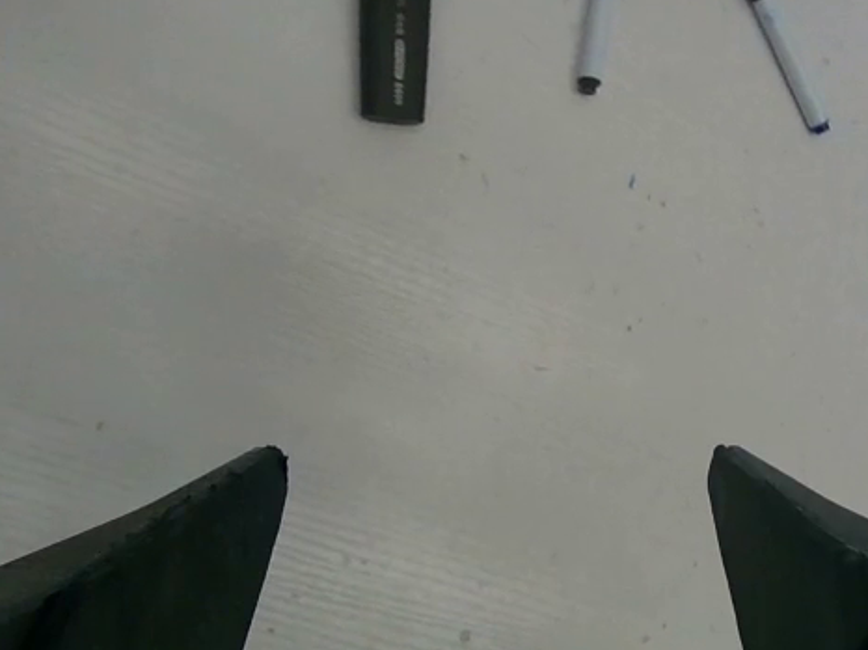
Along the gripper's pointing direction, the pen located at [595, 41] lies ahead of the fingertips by 8.4 inches.
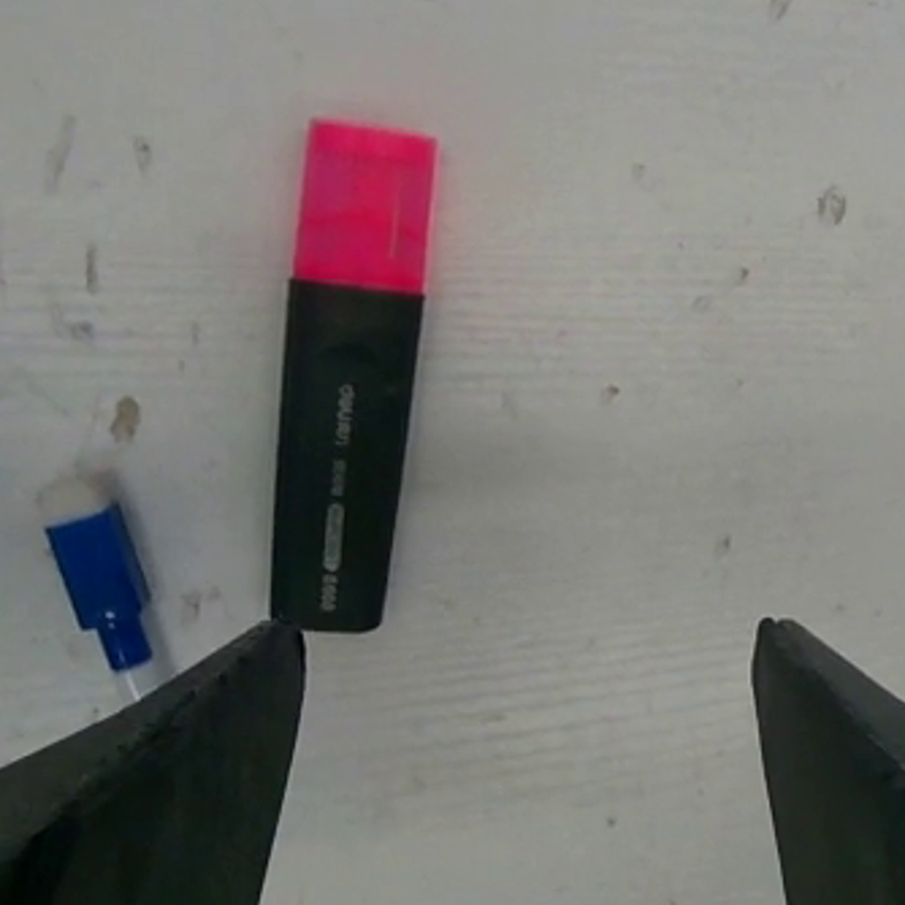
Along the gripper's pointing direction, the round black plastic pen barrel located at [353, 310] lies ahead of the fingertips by 3.3 inches.
